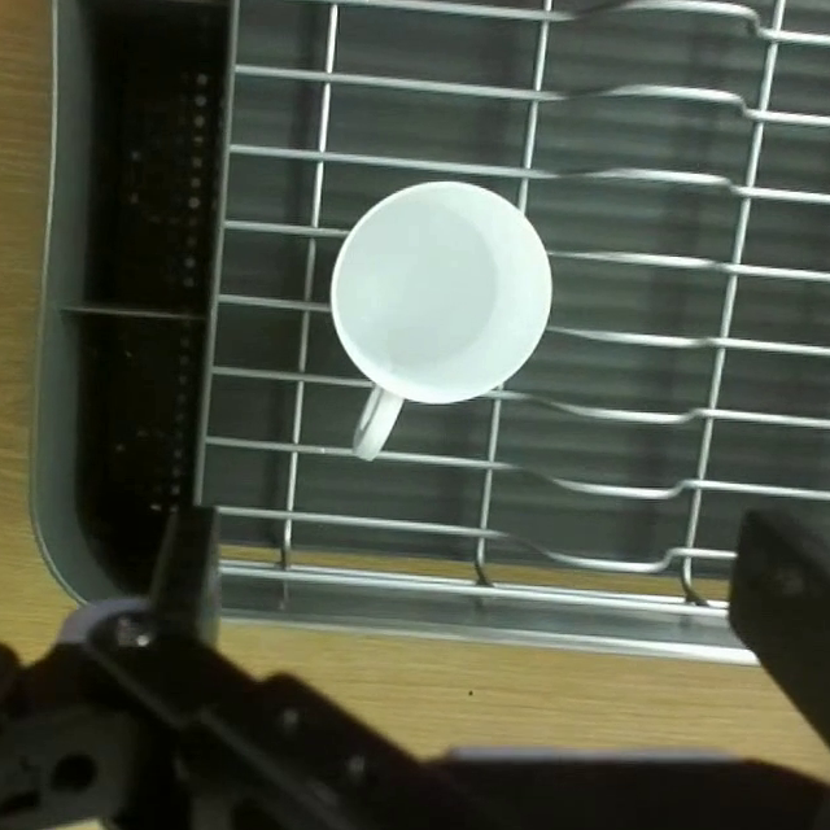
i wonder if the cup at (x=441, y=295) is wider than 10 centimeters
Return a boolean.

false

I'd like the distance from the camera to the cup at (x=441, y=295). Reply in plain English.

The estimated depth of the cup at (x=441, y=295) from the camera is 0.319 meters.

